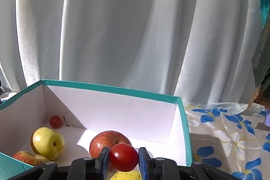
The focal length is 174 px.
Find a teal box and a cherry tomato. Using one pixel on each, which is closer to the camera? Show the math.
Teal box: at (186, 136), depth ≈ 20.3 cm
Cherry tomato: at (124, 157), depth ≈ 12.1 cm
Compare the depths: 12.1 < 20.3
Answer: cherry tomato
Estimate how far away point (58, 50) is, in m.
0.441
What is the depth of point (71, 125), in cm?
38.3
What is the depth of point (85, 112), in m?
0.357
